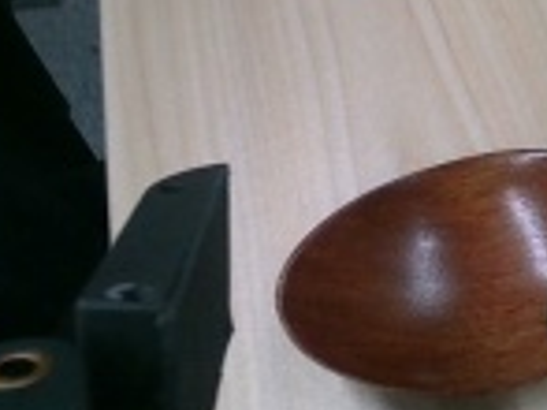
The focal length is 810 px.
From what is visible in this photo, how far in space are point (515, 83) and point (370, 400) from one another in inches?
2.75

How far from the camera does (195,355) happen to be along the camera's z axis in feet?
0.265

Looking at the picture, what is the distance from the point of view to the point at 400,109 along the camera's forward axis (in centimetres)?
17.1

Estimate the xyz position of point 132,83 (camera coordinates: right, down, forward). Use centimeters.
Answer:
(-3.5, -3.1, 20.5)

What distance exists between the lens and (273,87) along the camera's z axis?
18.7 cm

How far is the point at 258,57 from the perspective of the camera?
0.192 m

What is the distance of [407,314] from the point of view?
0.139m

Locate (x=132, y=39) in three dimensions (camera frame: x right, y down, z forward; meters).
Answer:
(-0.037, -0.044, 0.212)

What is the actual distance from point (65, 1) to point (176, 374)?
49.47 inches

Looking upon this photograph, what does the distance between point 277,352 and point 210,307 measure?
0.232 feet

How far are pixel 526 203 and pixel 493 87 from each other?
4.3 cm

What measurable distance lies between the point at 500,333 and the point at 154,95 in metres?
0.106

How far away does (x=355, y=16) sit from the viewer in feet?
0.610

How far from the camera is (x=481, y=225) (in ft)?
0.444

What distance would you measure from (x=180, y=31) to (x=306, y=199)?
0.064 metres

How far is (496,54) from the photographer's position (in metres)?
0.167

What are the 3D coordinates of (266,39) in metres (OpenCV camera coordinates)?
(-0.002, -0.040, 0.194)

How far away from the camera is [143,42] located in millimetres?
210
